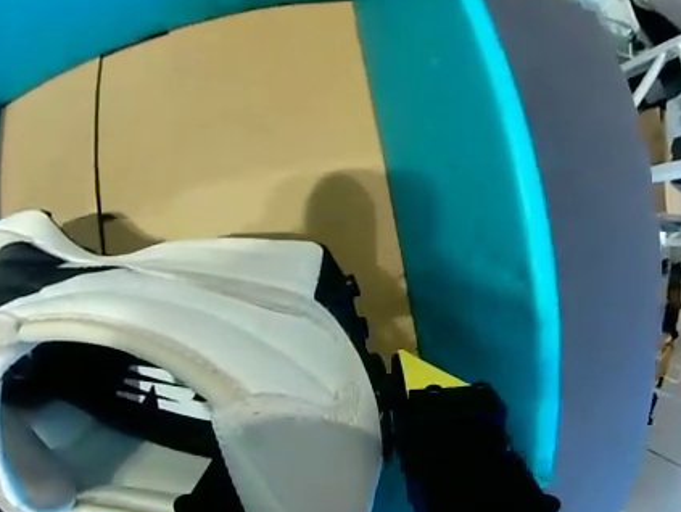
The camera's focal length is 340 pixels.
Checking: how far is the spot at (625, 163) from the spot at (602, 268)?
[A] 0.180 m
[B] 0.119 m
[B] 0.119 m
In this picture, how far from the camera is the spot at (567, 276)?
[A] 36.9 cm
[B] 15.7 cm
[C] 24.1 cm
[C] 24.1 cm
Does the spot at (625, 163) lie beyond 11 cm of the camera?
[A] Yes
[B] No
[A] Yes
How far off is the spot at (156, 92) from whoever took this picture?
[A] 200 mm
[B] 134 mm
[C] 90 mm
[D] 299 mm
[A] 200 mm
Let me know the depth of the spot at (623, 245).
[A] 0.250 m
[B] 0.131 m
[A] 0.250 m
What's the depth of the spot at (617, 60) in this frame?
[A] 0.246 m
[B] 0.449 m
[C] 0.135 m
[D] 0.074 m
[A] 0.246 m
